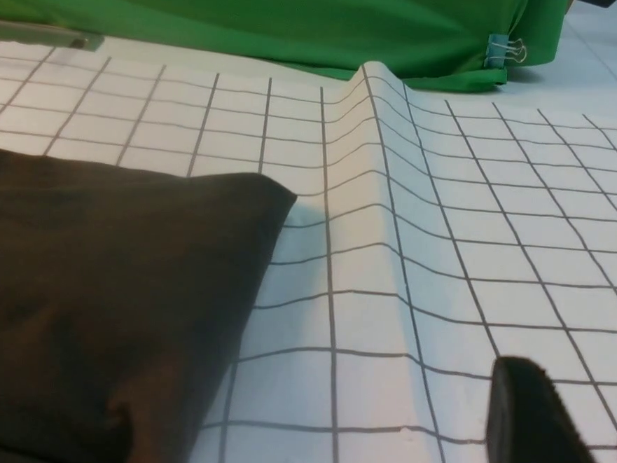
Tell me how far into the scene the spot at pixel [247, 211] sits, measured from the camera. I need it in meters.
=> The camera is 0.354 meters from the spot at pixel [247, 211].
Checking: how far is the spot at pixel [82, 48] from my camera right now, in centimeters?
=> Approximately 62.1 centimeters.
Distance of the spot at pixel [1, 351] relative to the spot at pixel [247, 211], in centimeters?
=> ~13.7 centimeters
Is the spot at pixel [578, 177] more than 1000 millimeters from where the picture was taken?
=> No.
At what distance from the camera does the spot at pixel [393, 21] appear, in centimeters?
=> Roughly 63.8 centimeters.
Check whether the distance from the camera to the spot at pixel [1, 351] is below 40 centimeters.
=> Yes.
